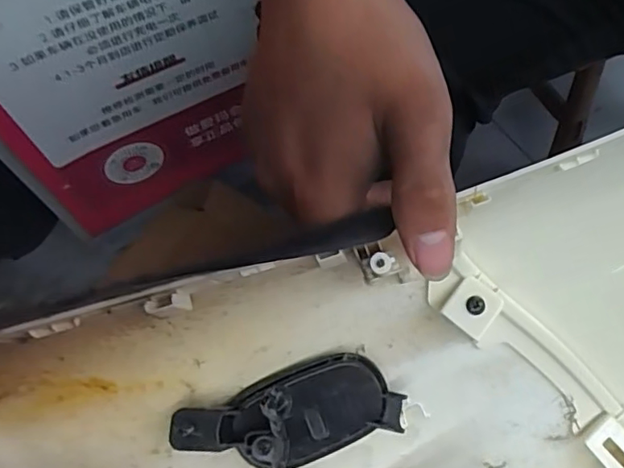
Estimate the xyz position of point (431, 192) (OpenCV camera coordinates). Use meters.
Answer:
(0.043, -0.015, 0.201)

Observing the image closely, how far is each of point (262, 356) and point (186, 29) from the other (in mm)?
445

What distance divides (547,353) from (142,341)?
20.0 centimetres

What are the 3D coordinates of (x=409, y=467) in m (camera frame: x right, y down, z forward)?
(0.052, 0.123, 0.303)

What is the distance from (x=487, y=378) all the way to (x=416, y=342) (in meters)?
0.05

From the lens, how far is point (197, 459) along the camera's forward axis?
28.2cm

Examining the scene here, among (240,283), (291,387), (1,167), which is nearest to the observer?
(240,283)

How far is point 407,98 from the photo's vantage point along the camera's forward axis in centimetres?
21.0

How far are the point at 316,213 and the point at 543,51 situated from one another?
0.29 m

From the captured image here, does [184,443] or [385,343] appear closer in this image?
[184,443]

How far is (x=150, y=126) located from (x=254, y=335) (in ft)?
1.63

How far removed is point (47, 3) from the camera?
525mm

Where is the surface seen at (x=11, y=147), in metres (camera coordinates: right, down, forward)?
(-0.308, -0.091, 0.635)

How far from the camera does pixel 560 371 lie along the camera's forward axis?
29.9 cm

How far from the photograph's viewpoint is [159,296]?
8.82 inches

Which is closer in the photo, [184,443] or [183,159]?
[184,443]

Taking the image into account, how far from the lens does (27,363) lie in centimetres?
24.2

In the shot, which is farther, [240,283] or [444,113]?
[240,283]

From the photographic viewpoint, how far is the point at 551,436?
310 millimetres

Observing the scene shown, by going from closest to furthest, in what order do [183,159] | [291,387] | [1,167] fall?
1. [291,387]
2. [1,167]
3. [183,159]

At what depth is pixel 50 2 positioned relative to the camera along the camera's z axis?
525mm

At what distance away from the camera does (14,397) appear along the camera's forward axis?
0.25 m

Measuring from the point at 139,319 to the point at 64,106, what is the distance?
0.45m
